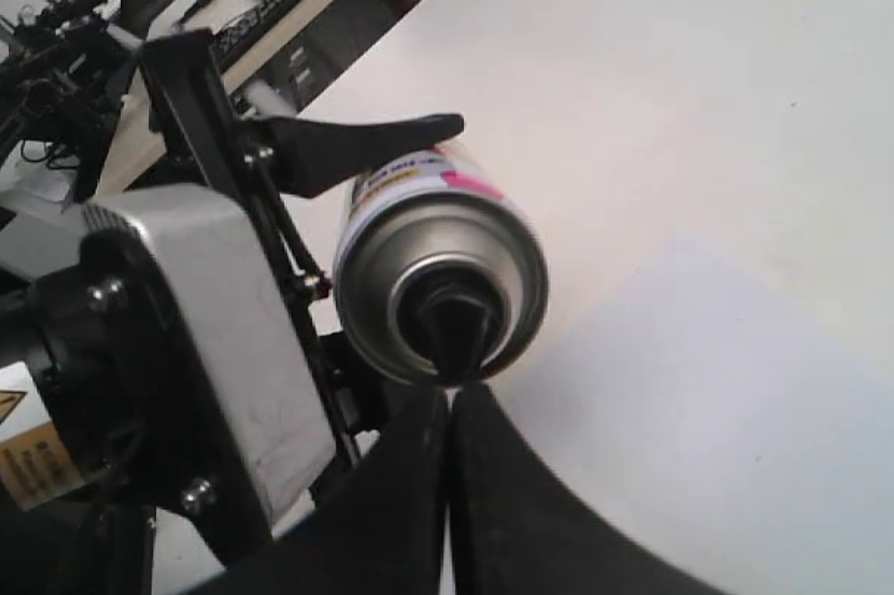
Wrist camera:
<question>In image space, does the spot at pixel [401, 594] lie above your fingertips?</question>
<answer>No.</answer>
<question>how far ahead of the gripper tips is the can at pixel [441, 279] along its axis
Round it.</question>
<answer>6 centimetres.</answer>
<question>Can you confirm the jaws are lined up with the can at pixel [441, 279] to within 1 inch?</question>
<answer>Yes.</answer>
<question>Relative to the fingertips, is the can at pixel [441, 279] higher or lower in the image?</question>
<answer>Higher.</answer>
